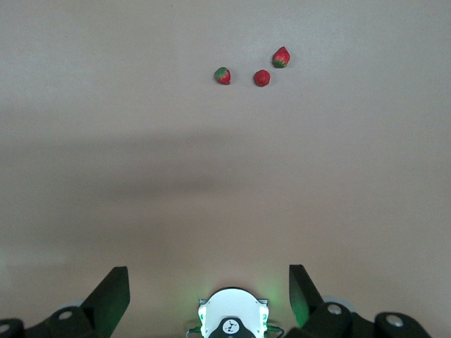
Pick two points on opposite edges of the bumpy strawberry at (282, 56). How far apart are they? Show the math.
Actual size ≈ 3.6 cm
Edges: (275, 66), (287, 51)
Size in the image = √((287 - 275)² + (66 - 51)²) = 19 px
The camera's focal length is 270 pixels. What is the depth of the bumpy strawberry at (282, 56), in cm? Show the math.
Depth = focal length · actual size / size in the image = 270 · 3.6 / 19 = 51.2 cm
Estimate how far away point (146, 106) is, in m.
0.593
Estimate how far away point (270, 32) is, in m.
0.536
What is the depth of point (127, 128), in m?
0.609
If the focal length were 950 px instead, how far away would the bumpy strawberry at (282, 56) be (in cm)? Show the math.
Depth = focal length · actual size / size in the image = 950 · 3.6 / 19 = 180.0 cm
